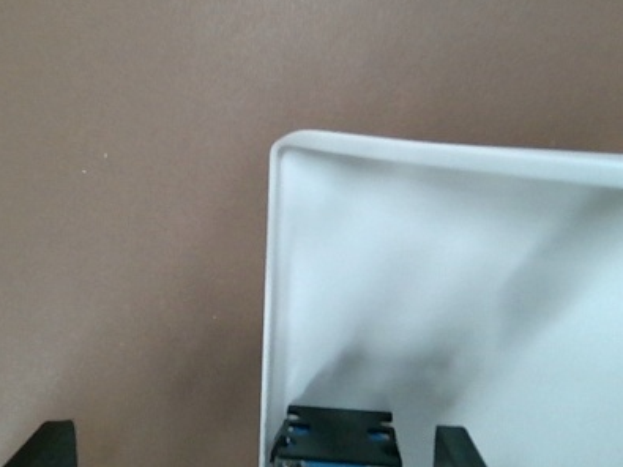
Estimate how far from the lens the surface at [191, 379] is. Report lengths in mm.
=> 279 mm
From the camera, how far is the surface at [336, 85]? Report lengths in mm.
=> 244 mm
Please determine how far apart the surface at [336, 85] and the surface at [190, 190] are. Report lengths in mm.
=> 75 mm
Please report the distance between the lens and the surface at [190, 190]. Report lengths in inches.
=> 10.1 in
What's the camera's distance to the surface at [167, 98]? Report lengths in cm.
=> 24.7 cm
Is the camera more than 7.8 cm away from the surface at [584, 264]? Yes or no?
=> Yes
